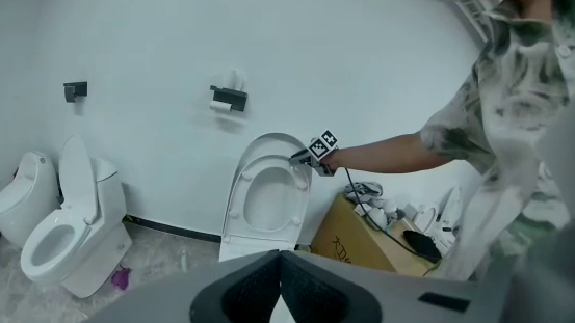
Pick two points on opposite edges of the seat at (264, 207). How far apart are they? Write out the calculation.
Actual size ≈ 36.0 cm
Endpoints: (231, 199), (303, 217)
Size in the image = √((303 − 231)² + (217 − 199)²) = 74 px
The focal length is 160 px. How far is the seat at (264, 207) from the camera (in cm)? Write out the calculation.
Depth = focal length × actual size / size in the image = 160 × 36.0 / 74 = 77.8 cm
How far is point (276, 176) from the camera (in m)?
0.745
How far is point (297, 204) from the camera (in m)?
0.745
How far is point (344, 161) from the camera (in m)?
0.510
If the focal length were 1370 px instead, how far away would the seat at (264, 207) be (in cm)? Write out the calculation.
Depth = focal length × actual size / size in the image = 1370 × 36.0 / 74 = 666.5 cm
